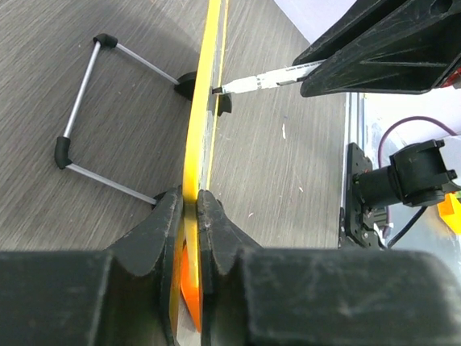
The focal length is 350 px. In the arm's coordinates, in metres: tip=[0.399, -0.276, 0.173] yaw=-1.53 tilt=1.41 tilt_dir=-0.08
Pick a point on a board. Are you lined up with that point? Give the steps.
Board: pixel (200, 142)
Spot straight below the gripper: (64, 259)
Error right in the image ≈ -0.012 m (as if seen from straight overhead; perspective puts the point's pixel right of the landing spot)
Error up in the image ≈ 0.011 m
Image right, in the arm's axes = (cos(yaw), sin(yaw)) = (cos(-1.53), sin(-1.53)) = (0.041, -0.999)
Image up, in the arm's axes = (-sin(yaw), cos(yaw)) = (0.999, 0.041)
Move = error right · image right + error up · image up = -0.012 · (0.041, -0.999) + 0.011 · (0.999, 0.041) = (0.010, 0.012) m
Target = tip + move = (0.399, -0.276) + (0.010, 0.012) = (0.409, -0.264) m
Distance to move = √(0.010² + 0.012²) = 0.016 m
Lined up (within 0.02 m)? 0.016 < 0.02, so yes
